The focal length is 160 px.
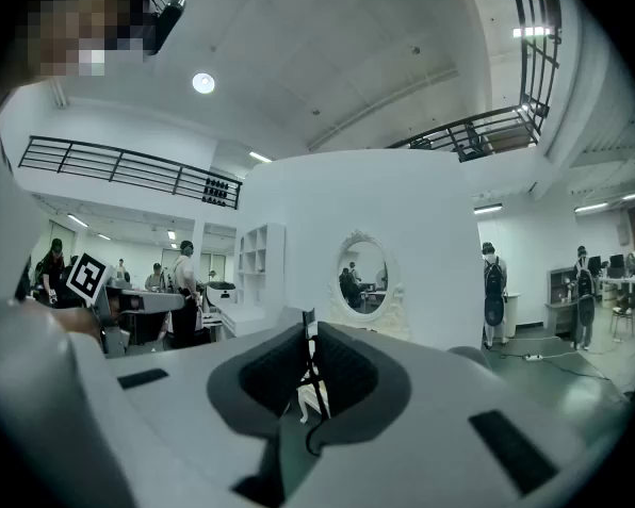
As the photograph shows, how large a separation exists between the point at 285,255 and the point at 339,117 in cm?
487.2

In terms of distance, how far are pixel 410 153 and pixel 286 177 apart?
172.2cm

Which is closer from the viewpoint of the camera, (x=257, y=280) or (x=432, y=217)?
(x=432, y=217)

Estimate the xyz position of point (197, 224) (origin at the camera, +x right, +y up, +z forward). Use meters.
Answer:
(-2.613, 0.632, 2.980)

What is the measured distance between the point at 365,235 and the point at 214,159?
17.802ft

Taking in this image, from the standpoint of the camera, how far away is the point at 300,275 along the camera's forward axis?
68.19 inches

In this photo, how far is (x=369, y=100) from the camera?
11.197 feet

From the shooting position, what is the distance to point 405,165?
1051 mm

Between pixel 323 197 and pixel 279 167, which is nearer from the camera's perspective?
pixel 323 197

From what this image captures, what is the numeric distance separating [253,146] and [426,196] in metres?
4.997

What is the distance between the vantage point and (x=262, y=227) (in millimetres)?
2011

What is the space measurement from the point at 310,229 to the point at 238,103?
4.908 m

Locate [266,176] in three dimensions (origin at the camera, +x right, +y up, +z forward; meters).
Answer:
(-0.928, 1.431, 2.696)

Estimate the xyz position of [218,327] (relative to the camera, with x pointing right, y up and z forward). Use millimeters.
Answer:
(-1375, -1052, 1954)

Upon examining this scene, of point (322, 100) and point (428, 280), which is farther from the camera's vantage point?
point (322, 100)

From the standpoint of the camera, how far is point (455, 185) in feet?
2.668

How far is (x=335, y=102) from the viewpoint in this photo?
3577 mm

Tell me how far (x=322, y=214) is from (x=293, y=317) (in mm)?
1149

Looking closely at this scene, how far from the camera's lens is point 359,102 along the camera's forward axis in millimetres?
3520

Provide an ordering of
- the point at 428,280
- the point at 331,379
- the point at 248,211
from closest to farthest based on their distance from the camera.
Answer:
the point at 331,379, the point at 428,280, the point at 248,211

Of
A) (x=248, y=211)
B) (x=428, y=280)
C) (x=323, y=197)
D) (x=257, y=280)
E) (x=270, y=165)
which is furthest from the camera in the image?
(x=248, y=211)

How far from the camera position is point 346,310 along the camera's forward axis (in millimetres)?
1272

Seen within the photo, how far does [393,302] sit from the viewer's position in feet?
3.357
